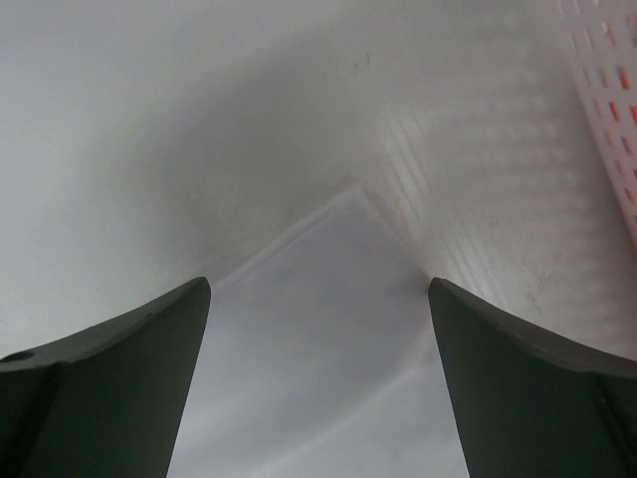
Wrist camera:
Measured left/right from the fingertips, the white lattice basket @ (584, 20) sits 8.9cm to the right.
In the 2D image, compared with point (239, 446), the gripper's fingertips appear higher.
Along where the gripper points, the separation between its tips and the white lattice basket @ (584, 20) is 5.7cm.
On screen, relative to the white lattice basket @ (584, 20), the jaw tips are lower.
